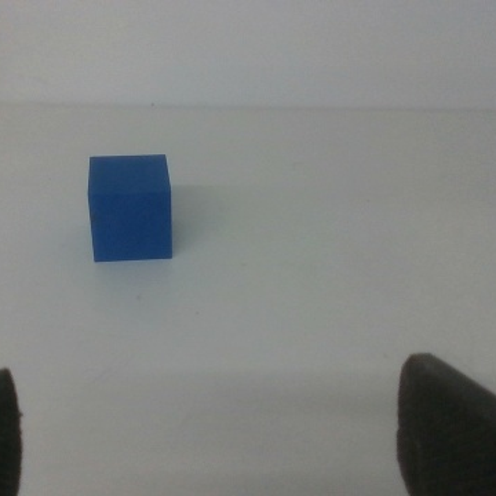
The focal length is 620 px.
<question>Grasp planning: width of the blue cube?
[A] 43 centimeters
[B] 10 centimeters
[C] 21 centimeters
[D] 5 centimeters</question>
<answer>D</answer>
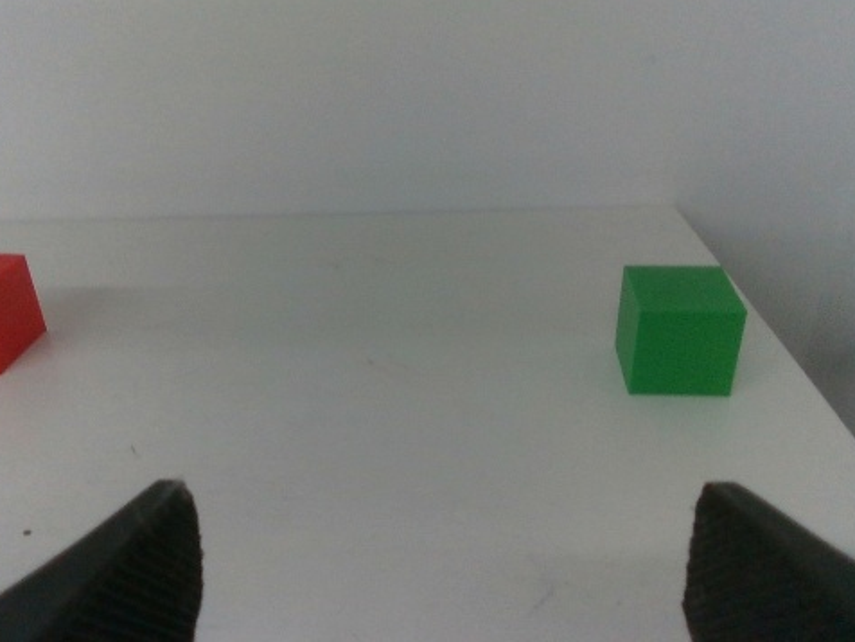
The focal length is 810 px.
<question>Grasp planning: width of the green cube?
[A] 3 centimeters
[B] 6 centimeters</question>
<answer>B</answer>
